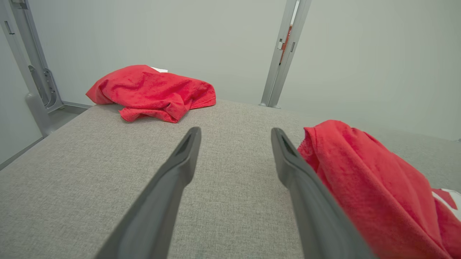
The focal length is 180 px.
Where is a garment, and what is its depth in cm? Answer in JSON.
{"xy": [157, 94], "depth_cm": 35.4}
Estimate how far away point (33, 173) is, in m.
0.207
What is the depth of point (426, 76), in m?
0.662
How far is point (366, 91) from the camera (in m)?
0.713
